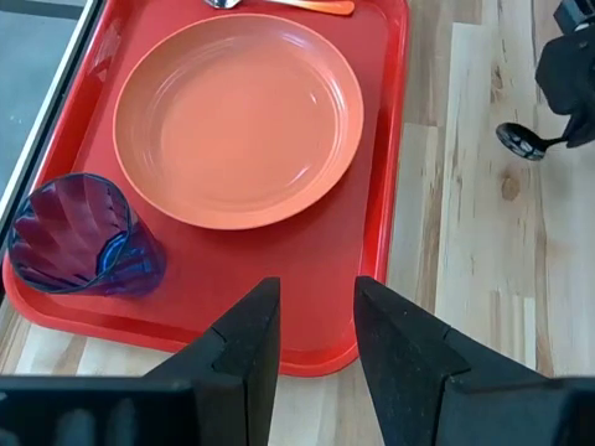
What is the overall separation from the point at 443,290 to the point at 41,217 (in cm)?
34.4

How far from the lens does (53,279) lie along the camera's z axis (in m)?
0.293

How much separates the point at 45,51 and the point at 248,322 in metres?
1.957

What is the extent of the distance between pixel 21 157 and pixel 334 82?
0.356 metres

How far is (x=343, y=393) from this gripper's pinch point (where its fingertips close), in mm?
269

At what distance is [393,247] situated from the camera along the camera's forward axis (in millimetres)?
388

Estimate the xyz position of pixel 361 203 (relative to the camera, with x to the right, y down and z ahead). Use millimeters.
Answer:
(63, -19, 402)

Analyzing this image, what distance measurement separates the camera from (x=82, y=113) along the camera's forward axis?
17.17 inches

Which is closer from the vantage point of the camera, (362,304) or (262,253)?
(362,304)

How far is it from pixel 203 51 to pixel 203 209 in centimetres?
19.4

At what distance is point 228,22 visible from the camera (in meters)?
0.441

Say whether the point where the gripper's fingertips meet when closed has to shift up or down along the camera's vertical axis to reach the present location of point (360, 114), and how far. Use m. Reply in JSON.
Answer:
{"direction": "up", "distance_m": 0.126}

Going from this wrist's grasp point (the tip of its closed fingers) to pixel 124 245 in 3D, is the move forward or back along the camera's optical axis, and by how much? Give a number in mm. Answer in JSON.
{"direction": "forward", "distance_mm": 167}

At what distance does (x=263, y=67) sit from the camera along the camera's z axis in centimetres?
45.0

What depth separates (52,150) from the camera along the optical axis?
40.8 cm

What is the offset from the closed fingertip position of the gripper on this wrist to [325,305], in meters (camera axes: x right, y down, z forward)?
(0.018, 0.055, 0.258)

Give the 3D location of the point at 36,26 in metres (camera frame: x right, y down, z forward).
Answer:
(-1.092, -0.822, 1.638)

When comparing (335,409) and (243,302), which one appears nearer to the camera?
(243,302)

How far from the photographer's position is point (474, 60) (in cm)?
45.9

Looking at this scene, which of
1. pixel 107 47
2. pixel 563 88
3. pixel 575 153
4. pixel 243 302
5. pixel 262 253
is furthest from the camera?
pixel 107 47

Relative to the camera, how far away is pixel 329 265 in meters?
0.381

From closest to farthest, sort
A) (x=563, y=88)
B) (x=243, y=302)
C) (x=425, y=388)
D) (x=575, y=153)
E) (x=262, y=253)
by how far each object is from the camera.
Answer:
(x=425, y=388) → (x=243, y=302) → (x=563, y=88) → (x=262, y=253) → (x=575, y=153)

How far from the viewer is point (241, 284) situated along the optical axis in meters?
0.376

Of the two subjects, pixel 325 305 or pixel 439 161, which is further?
pixel 439 161

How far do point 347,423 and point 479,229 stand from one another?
0.217 meters

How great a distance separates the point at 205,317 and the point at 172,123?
21.1 cm

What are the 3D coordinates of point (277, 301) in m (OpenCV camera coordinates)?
(-0.005, 0.018, 0.091)
